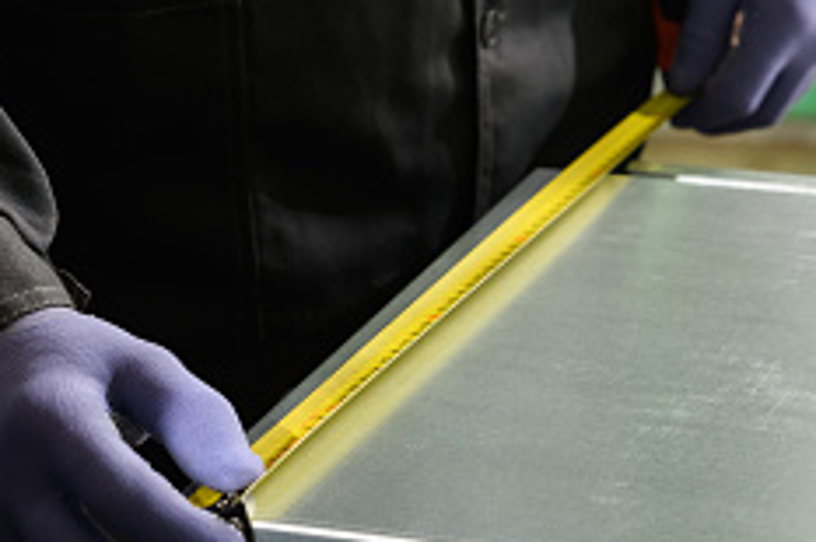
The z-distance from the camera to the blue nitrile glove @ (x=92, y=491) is 1.35 m.
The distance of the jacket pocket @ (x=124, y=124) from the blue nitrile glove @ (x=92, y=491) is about 0.34 m.
